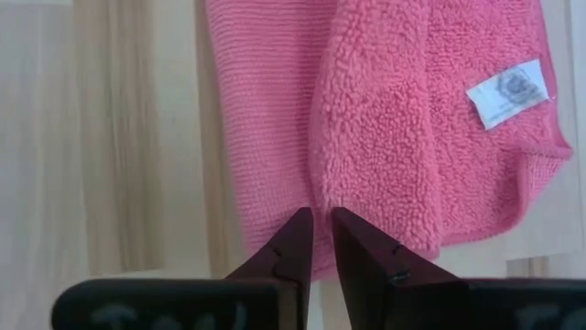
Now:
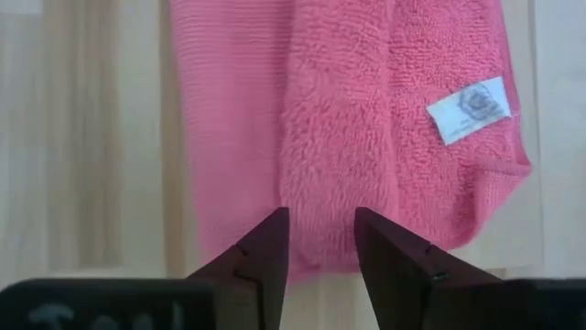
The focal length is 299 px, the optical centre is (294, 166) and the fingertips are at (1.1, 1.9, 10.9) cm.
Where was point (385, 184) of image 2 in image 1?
[423, 171]
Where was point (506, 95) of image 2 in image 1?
[544, 78]
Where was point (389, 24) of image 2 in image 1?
[427, 6]
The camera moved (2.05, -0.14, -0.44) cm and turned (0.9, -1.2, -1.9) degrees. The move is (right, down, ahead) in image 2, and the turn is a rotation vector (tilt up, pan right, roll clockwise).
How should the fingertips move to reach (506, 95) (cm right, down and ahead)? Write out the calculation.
Same point in image 1: (544, 78)
Lens distortion: small
Without the rotation = (544, 78) rotated by (-0.9, 1.2, 1.9) degrees = (556, 90)
Parallax in x = 556 - 506 = 50 px
Pixels from centre = 556 - 294 = 262 px
Depth = (focal length * move right - pixels from centre * move ahead) / parallax = (299 * 2.05 - 262 * (-0.44)) / 50 = (612.95 - (-115.28)) / 50 = 728.23 / 50 = 14.6 cm
Right of the camera: about 10.5 cm
Down from the camera: about -3.5 cm
Offset = (right, down, depth) - fingertips = (10.5, -3.5, 14.6) - (1.1, 1.9, 10.9) = (9.4, -5.4, 3.7) cm
Between the fingers? no
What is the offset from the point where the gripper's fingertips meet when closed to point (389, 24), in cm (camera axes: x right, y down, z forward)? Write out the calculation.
Same point in image 1: (427, 6)
Lens distortion: small
Without the rotation = (427, 6) rotated by (-0.9, 1.2, 1.9) degrees = (439, 15)
Parallax in x = 439 - 389 = 50 px
Pixels from centre = 439 - 294 = 145 px
Depth = (focal length * move right - pixels from centre * move ahead) / parallax = (299 * 2.05 - 145 * (-0.44)) / 50 = (612.95 - (-63.8)) / 50 = 676.75 / 50 = 13.5 cm
Right of the camera = (x - centre x) * depth / focal length = (389 - 294) * 13.5 / 299 = 4.3 cm
Down from the camera = (y - centre y) * depth / focal length = (24 - 166) * 13.5 / 299 = -6.4 cm
Offset = (right, down, depth) - fingertips = (4.3, -6.4, 13.5) - (1.1, 1.9, 10.9) = (3.2, -8.3, 2.6) cm
Between the fingers? no
